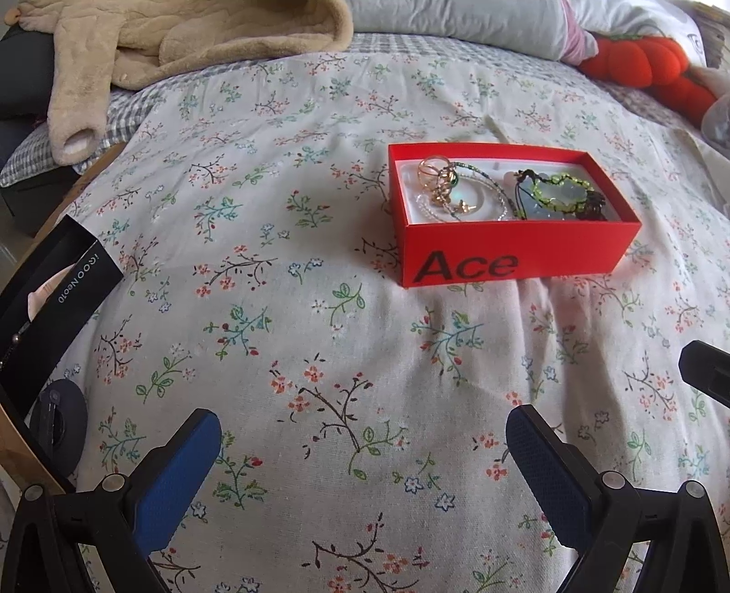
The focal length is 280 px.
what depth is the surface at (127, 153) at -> 16.3 inches.
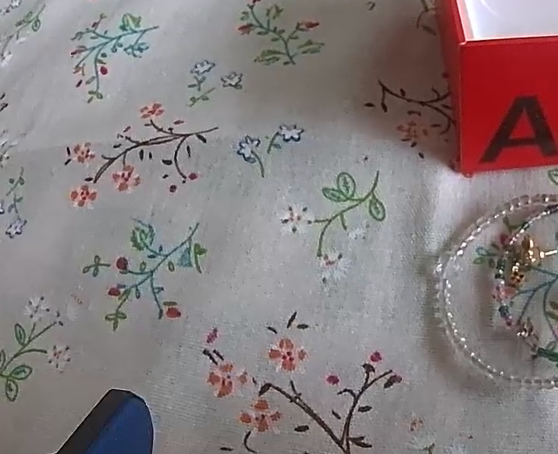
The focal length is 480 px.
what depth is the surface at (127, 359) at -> 7.0 inches.
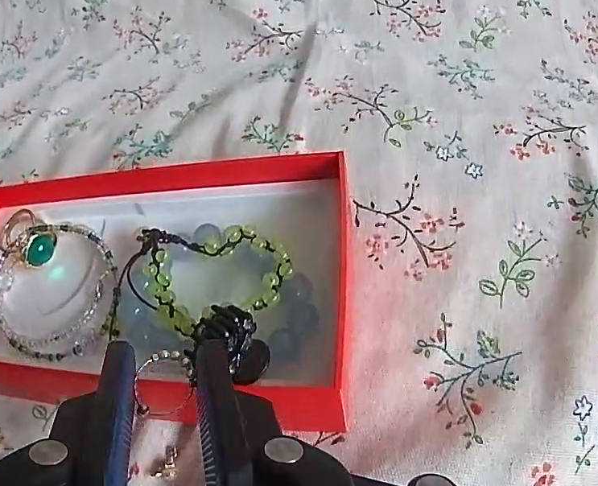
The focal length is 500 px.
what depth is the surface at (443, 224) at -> 9.0 inches.
